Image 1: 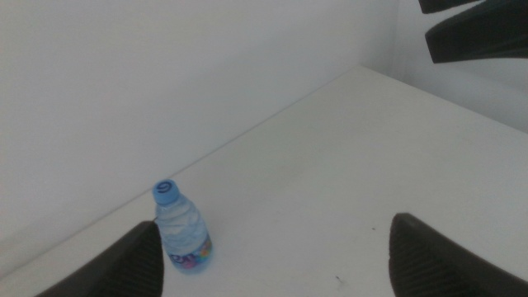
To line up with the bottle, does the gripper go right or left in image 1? left
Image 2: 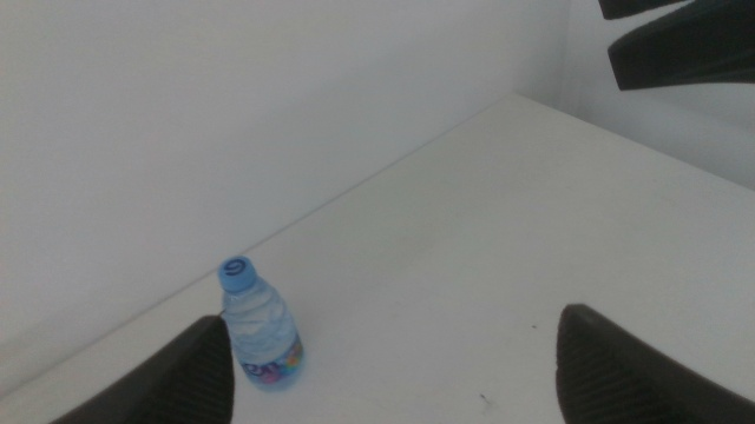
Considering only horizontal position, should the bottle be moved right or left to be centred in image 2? right
